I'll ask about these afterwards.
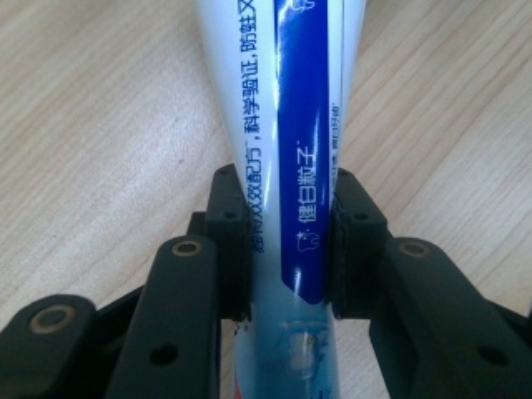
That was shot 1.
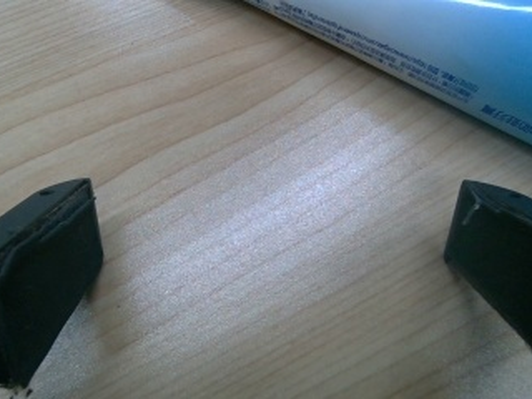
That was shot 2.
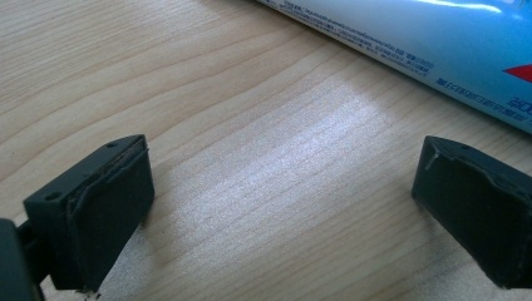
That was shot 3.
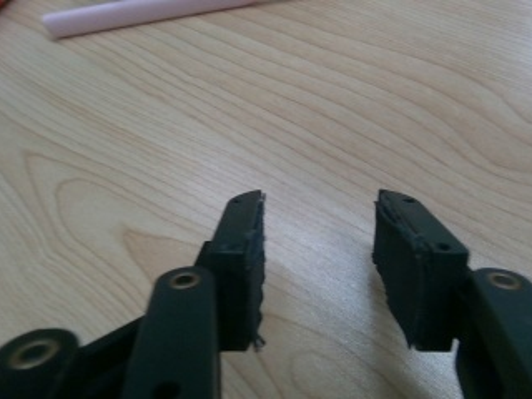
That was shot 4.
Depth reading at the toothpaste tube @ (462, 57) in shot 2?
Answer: Relative to the camera, the toothpaste tube @ (462, 57) in shot 2 sits at a depth of 102 mm.
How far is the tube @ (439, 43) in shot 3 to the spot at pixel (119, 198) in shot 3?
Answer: The tube @ (439, 43) in shot 3 and the spot at pixel (119, 198) in shot 3 are 115 mm apart.
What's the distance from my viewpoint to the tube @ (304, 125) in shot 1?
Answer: The z-distance from the camera to the tube @ (304, 125) in shot 1 is 82 mm.
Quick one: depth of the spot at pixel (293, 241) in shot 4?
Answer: Looking through the camera, the spot at pixel (293, 241) in shot 4 is about 127 mm away.
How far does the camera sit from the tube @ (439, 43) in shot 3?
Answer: The camera sees the tube @ (439, 43) in shot 3 at a depth of 97 mm.
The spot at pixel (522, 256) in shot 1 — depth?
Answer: The photo places the spot at pixel (522, 256) in shot 1 at a depth of 150 mm.
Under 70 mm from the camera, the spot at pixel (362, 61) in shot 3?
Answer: No
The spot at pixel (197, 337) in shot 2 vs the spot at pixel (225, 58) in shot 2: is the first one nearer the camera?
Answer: Yes
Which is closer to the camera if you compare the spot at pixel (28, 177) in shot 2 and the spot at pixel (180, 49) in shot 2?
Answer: Of the spot at pixel (28, 177) in shot 2 and the spot at pixel (180, 49) in shot 2, nearest the camera position is the spot at pixel (28, 177) in shot 2.
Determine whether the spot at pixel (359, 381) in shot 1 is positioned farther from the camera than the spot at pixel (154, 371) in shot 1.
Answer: Yes
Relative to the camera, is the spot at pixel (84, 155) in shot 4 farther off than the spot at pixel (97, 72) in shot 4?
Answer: No
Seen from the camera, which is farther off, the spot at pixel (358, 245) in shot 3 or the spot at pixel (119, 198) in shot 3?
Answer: Comparing the spot at pixel (358, 245) in shot 3 with the spot at pixel (119, 198) in shot 3, the object at greater depth is the spot at pixel (358, 245) in shot 3.
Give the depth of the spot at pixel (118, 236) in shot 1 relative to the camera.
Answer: From where the picture was taken, the spot at pixel (118, 236) in shot 1 is about 134 mm away.
